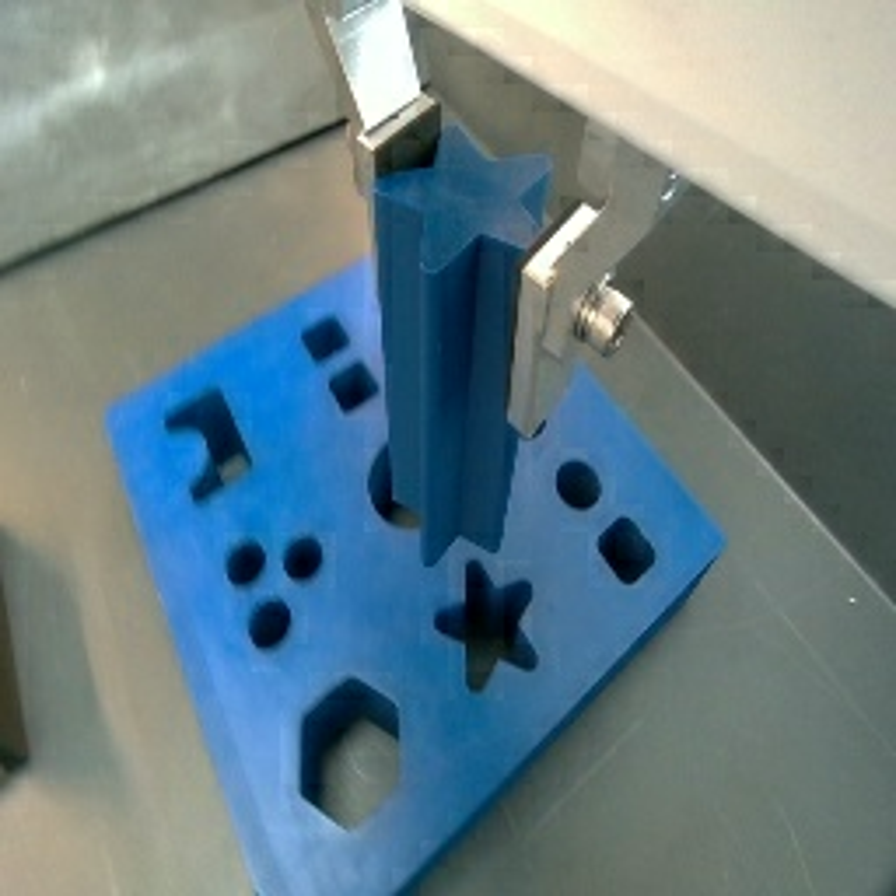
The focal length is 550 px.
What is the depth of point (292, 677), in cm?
23.0
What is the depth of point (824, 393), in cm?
31.2
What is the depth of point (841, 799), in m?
0.257
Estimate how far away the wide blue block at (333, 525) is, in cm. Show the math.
Actual span ≈ 23.5 cm
Endpoints: (193, 358), (528, 757)
Span in pixels = √((528 - 193)² + (757 - 358)²) = 521 px
Depth = focal length · actual span / span in pixels = 550 · 23.5 / 521 = 24.8 cm
